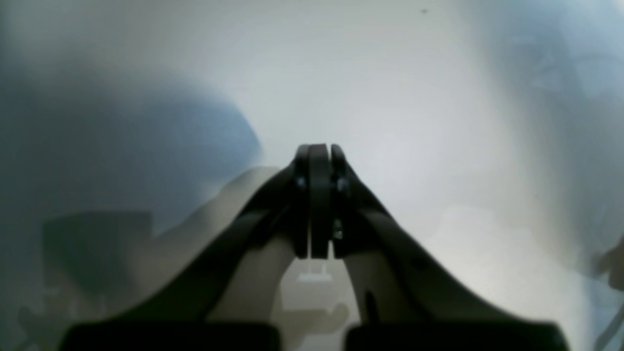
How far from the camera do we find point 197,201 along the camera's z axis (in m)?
0.143

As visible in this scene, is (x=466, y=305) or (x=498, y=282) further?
(x=498, y=282)

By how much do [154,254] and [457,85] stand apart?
0.199 meters

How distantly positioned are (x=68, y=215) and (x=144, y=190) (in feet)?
0.130

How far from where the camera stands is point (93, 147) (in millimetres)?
139

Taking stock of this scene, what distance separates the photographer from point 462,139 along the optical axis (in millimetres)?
159

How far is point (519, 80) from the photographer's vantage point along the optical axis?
166 millimetres

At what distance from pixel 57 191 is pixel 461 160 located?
8.80 inches

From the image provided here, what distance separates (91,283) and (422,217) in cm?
18.1

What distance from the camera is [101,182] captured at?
139 millimetres

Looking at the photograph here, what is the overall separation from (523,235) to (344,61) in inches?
5.87

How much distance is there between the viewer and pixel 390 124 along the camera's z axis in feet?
0.510

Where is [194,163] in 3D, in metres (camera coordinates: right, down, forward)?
(-0.067, -0.008, 0.144)

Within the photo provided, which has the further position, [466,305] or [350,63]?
[350,63]

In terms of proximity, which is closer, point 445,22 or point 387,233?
point 387,233

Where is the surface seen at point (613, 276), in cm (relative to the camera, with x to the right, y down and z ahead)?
(18.5, 6.2, 16.1)

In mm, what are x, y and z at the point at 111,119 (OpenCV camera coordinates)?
(-111, -32, 141)

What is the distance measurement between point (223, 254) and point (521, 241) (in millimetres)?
174

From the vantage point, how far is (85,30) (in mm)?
144

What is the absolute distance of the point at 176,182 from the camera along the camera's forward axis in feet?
0.468

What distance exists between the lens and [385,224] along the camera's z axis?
7.4cm
